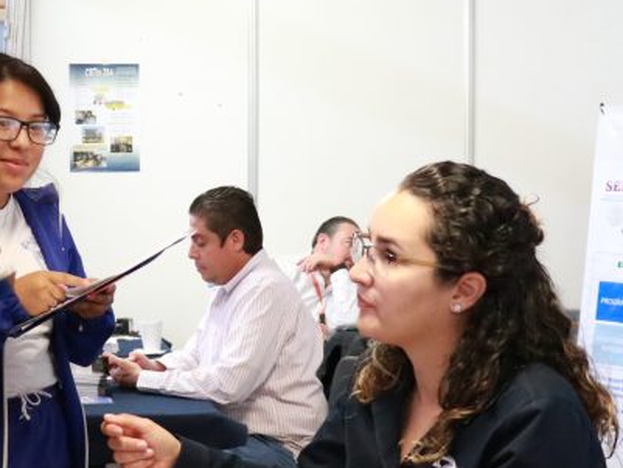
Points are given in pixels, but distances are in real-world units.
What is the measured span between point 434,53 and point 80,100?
6.31ft

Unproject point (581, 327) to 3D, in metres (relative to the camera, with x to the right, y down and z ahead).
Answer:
(1.16, 0.41, 5.33)

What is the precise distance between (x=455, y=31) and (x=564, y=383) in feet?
16.2

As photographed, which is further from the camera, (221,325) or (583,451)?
(221,325)

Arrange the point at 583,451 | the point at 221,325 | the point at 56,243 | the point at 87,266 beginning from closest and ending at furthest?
the point at 583,451, the point at 56,243, the point at 221,325, the point at 87,266

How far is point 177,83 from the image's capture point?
6.06 m

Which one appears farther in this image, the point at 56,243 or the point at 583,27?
the point at 583,27

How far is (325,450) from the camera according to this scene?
2.13 m

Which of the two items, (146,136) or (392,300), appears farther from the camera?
(146,136)

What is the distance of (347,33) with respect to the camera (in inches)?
250

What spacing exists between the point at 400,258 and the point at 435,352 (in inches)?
6.2

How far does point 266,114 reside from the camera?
624 cm

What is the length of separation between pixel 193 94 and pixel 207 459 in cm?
424

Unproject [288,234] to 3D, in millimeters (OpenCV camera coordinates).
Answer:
(-129, 1, 6301)

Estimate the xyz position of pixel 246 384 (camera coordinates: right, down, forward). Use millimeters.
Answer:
(-217, 500, 3884)

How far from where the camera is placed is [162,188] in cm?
602

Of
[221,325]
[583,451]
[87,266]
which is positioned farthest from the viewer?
[87,266]

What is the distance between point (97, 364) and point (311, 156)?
2.32 meters

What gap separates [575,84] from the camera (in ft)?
21.9

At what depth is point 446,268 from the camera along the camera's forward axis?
6.22 ft

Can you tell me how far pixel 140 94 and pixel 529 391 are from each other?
4522mm

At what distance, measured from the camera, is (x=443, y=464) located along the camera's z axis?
5.75ft

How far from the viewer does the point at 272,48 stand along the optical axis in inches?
246
